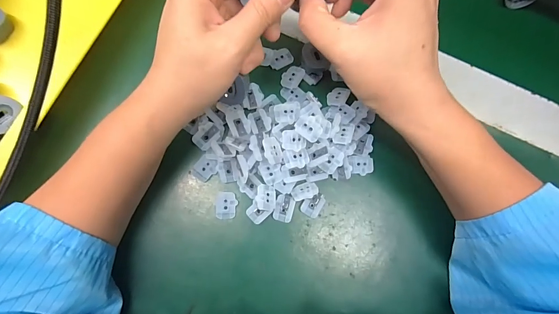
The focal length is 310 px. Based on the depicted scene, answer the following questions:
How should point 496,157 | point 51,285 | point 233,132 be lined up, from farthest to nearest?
point 233,132, point 496,157, point 51,285

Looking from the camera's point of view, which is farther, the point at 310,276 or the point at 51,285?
the point at 310,276

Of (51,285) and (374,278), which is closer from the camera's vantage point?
(51,285)

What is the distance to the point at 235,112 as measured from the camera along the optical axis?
24.9 centimetres

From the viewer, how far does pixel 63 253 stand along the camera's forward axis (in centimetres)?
17.9

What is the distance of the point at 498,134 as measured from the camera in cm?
28.5

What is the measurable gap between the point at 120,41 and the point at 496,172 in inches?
12.12

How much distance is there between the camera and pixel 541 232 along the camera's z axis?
0.609 feet

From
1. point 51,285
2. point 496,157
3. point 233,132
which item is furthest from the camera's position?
point 233,132

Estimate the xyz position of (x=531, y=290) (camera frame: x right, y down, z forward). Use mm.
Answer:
(167, 89, 203)

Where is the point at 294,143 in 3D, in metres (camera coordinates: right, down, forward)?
(0.012, -0.011, 0.244)

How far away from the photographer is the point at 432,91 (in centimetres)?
18.0

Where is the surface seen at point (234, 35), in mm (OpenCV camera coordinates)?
(-27, -71, 180)

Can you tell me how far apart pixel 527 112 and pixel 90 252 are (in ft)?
1.24

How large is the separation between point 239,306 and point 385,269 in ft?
0.41

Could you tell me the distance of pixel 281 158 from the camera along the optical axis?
0.808ft

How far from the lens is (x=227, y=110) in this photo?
0.25 meters

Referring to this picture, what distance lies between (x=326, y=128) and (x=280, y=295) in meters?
0.14

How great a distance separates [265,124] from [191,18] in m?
0.10

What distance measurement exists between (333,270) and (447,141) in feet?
0.44

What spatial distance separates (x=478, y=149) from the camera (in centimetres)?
19.4

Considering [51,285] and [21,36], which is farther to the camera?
[21,36]

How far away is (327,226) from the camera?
0.26 meters
